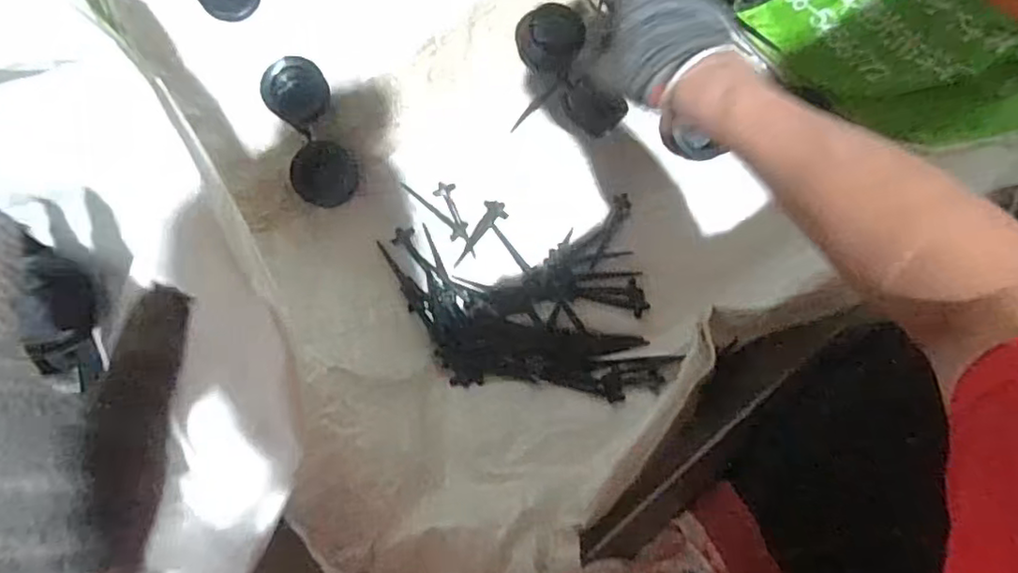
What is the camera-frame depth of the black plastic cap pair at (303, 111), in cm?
60.7
